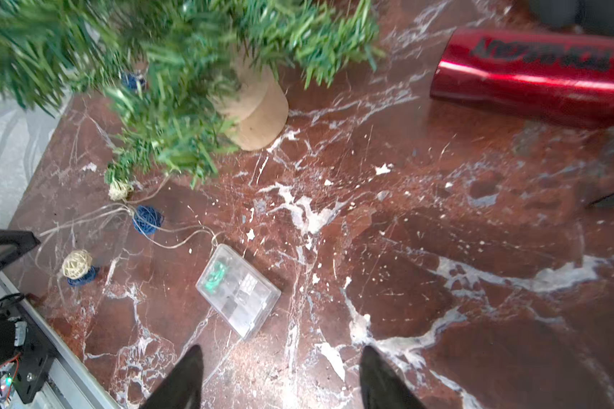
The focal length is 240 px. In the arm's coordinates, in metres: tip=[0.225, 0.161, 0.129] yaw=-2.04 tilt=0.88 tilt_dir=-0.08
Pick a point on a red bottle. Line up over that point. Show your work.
Red bottle: at (549, 77)
Spot straight below the gripper: (342, 330)
Offset right in the picture ≈ 0.148 m
Offset up in the picture ≈ 0.146 m
Picture right, in the arm's axes = (cos(yaw), sin(yaw)) = (cos(-2.04), sin(-2.04)) = (-0.452, -0.892)
Picture up, in the arm's axes = (-sin(yaw), cos(yaw)) = (0.892, -0.452)
Move = offset right × picture right + offset up × picture up = 0.148 × (-0.452, -0.892) + 0.146 × (0.892, -0.452) = (0.063, -0.198) m
New position = tip + move = (0.225, 0.161) + (0.063, -0.198) = (0.288, -0.037) m
Distance to move = √(0.063² + (-0.198)²) = 0.208 m
Lined up to begin with (within 0.02 m)? 0.208 ≥ 0.02, so no
